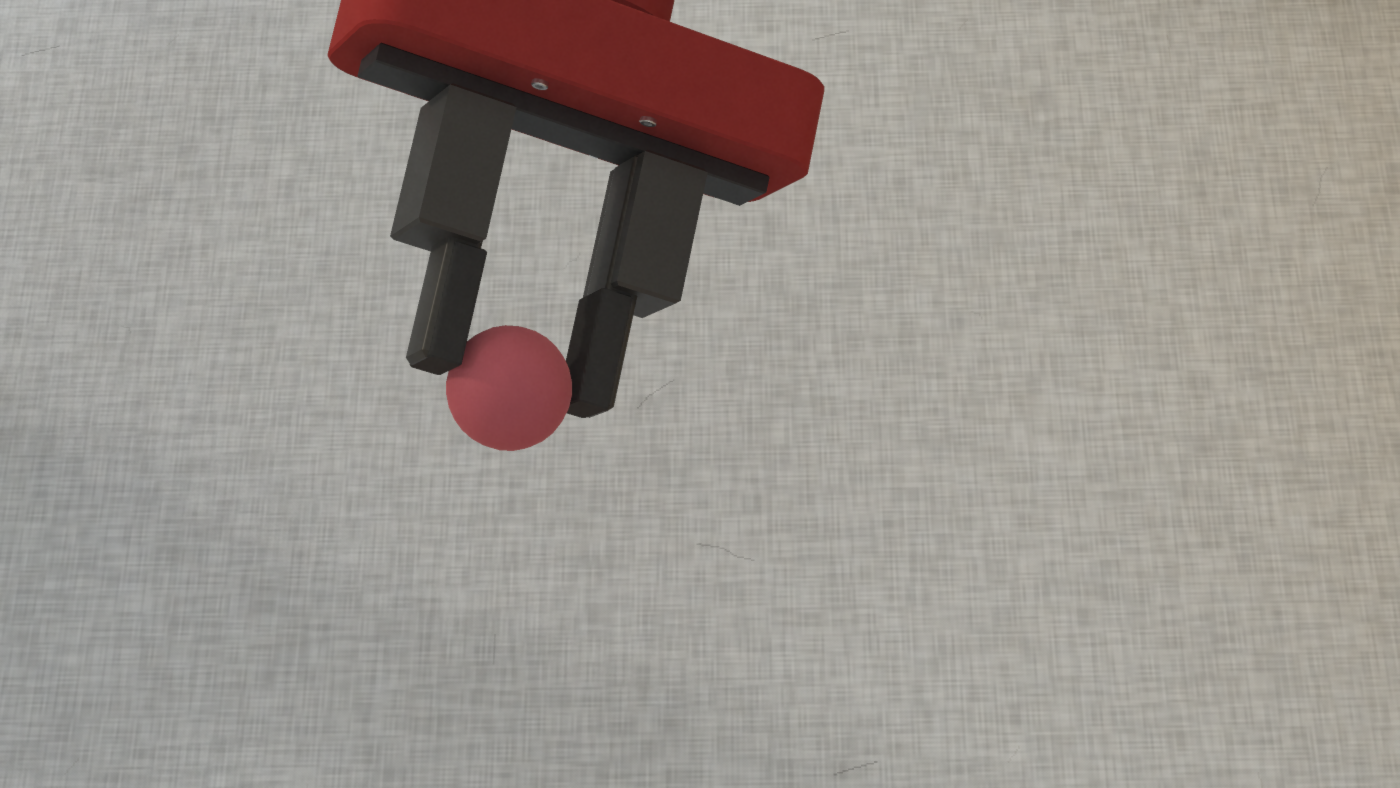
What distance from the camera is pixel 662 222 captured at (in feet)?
2.486

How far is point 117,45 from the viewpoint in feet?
3.471

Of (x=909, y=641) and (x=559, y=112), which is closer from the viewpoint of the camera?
(x=559, y=112)

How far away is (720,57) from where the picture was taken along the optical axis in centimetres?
75.8

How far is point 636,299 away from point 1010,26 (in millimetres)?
347

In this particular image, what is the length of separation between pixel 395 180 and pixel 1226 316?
1.054 feet

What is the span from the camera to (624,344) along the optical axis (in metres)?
0.753

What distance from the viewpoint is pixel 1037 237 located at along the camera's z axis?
3.260ft

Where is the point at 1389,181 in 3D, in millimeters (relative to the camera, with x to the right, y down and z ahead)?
(264, -81, 1003)

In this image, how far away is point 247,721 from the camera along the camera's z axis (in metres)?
0.895

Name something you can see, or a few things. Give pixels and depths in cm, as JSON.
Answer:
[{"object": "ball", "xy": [509, 388], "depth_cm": 72.8}]

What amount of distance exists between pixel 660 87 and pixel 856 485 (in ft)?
0.769

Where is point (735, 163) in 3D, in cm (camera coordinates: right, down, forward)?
(1.0, -6.8, 77.5)

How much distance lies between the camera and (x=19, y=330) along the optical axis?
98.5cm

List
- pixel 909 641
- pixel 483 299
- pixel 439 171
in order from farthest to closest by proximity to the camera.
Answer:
1. pixel 483 299
2. pixel 909 641
3. pixel 439 171

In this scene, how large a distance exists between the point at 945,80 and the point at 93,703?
406 mm

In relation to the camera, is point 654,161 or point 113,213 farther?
point 113,213

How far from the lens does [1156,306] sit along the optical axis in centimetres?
97.5
